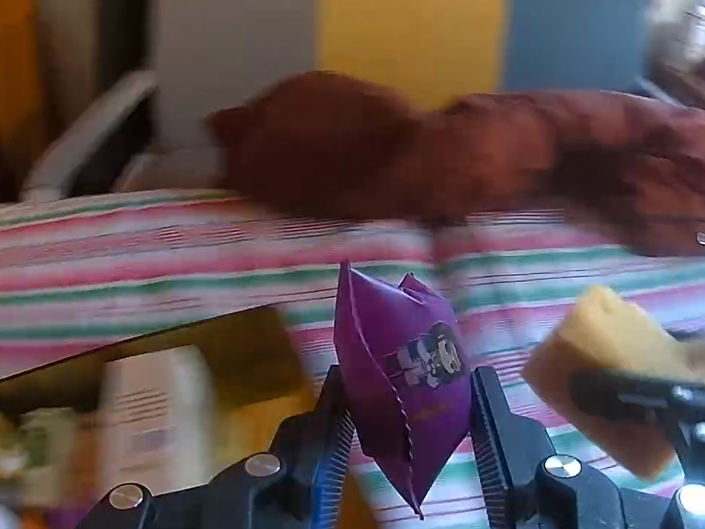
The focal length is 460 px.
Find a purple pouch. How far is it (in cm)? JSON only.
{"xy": [402, 362], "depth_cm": 9.9}
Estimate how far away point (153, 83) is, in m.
0.818
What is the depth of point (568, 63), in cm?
89.6
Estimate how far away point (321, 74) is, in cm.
51.7
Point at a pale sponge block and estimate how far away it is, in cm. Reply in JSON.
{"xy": [605, 329], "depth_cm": 16.3}
